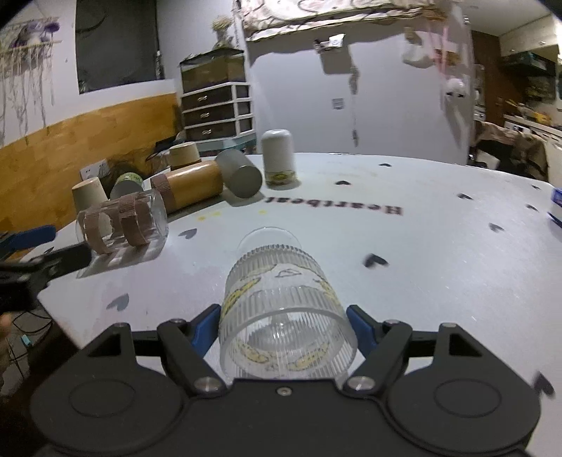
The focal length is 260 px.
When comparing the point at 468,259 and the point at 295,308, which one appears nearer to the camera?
the point at 295,308

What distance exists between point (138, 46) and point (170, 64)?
275mm

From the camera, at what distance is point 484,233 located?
28.5 centimetres

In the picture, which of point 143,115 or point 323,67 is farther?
point 143,115

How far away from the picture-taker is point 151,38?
3.831 ft

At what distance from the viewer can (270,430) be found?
1.68 inches

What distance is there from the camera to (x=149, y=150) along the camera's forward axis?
133.3 centimetres

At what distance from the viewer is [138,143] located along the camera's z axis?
4.064ft

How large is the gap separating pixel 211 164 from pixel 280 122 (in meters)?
1.01

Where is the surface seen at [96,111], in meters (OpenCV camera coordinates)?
(-0.973, -0.677, 0.941)

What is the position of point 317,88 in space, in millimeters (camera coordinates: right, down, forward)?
(155, -783, 1146)

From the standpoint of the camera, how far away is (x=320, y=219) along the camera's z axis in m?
0.36

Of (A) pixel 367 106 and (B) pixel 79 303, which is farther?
(A) pixel 367 106

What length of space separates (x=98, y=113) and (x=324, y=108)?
46.42 inches

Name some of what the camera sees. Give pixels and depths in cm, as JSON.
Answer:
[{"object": "grey tumbler", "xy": [241, 173], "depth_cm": 43.1}, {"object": "white cup", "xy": [277, 156], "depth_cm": 48.4}, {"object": "tan cylinder", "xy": [191, 186], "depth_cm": 42.8}]

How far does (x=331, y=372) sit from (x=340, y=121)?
130.8 cm

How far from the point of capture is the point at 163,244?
0.35 metres

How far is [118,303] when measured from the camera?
0.796 ft
